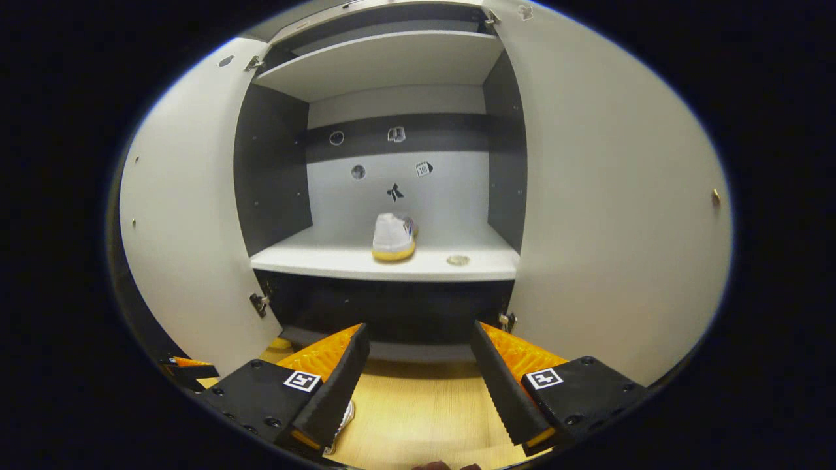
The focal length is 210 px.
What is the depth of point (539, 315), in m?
0.196
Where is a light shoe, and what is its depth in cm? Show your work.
Location: (393, 245)
Opposite edges: (373, 236), (414, 238)
Apparent size = sqrt((414 - 373)**2 + (238 - 236)**2) = 41 px
Physical size ~ 5.4 cm
Depth = focal length * physical size / apparent size = 210 * 5.4 / 41 = 27.7 cm
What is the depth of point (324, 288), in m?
0.496
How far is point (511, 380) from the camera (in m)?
0.066
